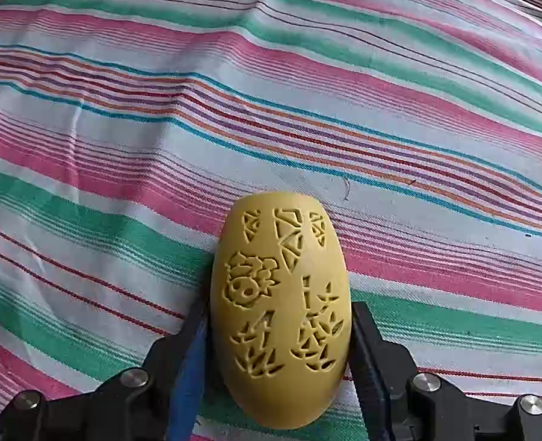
pixel column 451, row 43 distance from viewpoint	0.21 m
depth gap pixel column 496, row 115 vs pixel column 196, row 319	0.08 m
how much farther the striped bedspread at column 342, row 105 is than pixel column 258, row 397	0.08 m
distance camera to pixel column 112, row 87	0.16 m
pixel column 123, row 254 depth	0.13 m
pixel column 458, row 297 camera distance	0.13 m
